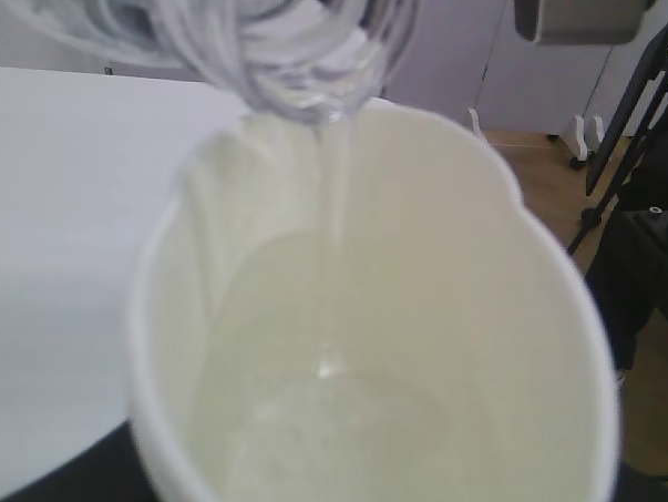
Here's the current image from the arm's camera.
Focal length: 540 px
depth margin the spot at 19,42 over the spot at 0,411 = 77 cm
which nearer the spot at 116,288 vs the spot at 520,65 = The spot at 116,288
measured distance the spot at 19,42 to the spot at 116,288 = 94 cm
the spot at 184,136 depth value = 40 cm
